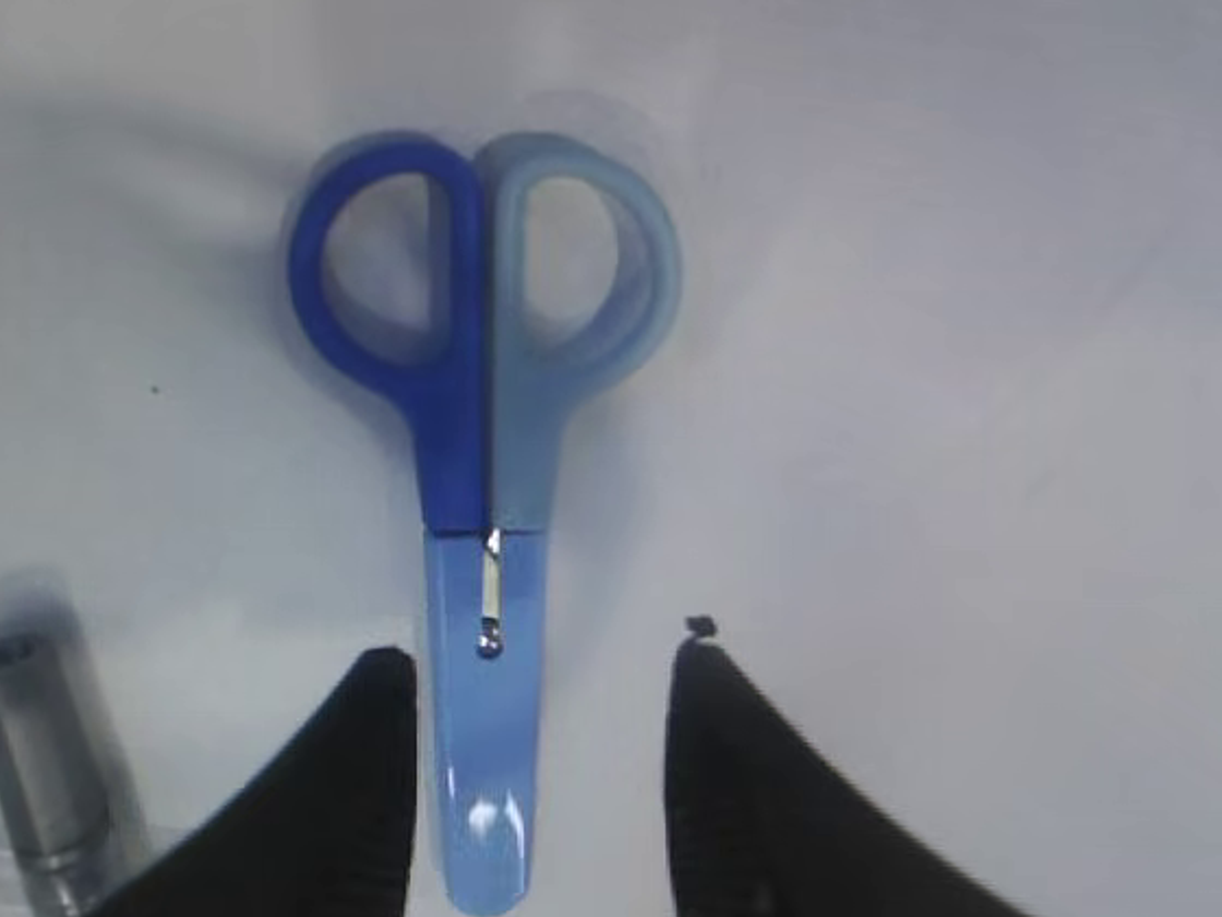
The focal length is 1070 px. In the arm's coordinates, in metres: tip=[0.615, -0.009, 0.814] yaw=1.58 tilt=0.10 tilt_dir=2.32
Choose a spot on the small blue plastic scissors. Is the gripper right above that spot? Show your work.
Small blue plastic scissors: at (481, 496)
Going straight down, the gripper lands at: (521, 566)
Gap right in the image ~ -0.006 m
Gap up in the image ~ 0.012 m
Image right, in the arm's axes = (cos(yaw), sin(yaw)) = (cos(1.58), sin(1.58)) = (-0.009, 1.000)
Image up, in the arm's axes = (-sin(yaw), cos(yaw)) = (-1.000, -0.009)
Move = gap right * image right + gap up * image up = -0.006 * (-0.009, 1.000) + 0.012 * (-1.000, -0.009) = (-0.012, -0.006) m
Goal = tip + move = (0.615, -0.009) + (-0.012, -0.006) = (0.603, -0.015) m
Length of the move = sqrt((-0.012)**2 + (-0.006)**2) = 0.013 m
Lined up (within 0.02 m)? 0.013 < 0.02, so yes
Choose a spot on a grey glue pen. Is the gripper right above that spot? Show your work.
Grey glue pen: at (40, 769)
Going straight down, the gripper lands at: (521, 566)
Gap right in the image ~ -0.069 m
Gap up in the image ~ -0.026 m
Image right, in the arm's axes = (cos(yaw), sin(yaw)) = (cos(1.58), sin(1.58)) = (-0.009, 1.000)
Image up, in the arm's axes = (-sin(yaw), cos(yaw)) = (-1.000, -0.009)
Move = gap right * image right + gap up * image up = -0.069 * (-0.009, 1.000) + (-0.026) * (-1.000, -0.009) = (0.027, -0.069) m
Goal = tip + move = (0.615, -0.009) + (0.027, -0.069) = (0.642, -0.078) m
Length of the move = sqrt(0.027**2 + (-0.069)**2) = 0.074 m
Lined up (within 0.02 m)? 0.074 >= 0.02, so no
